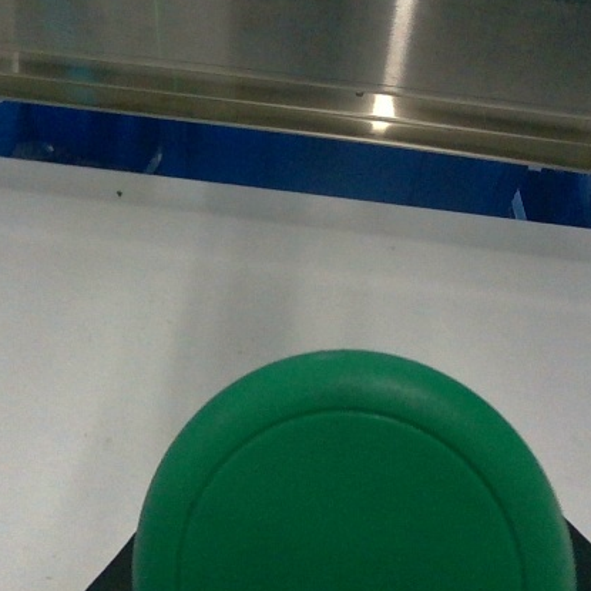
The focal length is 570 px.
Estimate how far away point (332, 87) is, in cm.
32.8
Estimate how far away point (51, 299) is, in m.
0.363
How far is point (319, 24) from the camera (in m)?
0.305
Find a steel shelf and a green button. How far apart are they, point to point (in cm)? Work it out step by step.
Steel shelf: pixel (282, 36), depth ≈ 31.2 cm
Green button: pixel (353, 507), depth ≈ 6.2 cm
Gap in the image plane ≈ 16.9 cm
Depth gap = 31.2 - 6.2 = 25.0 cm
Total distance = sqrt(gap in the image plane^2 + depth gap^2) = sqrt(16.9^2 + 25.0^2) = 30.2 cm
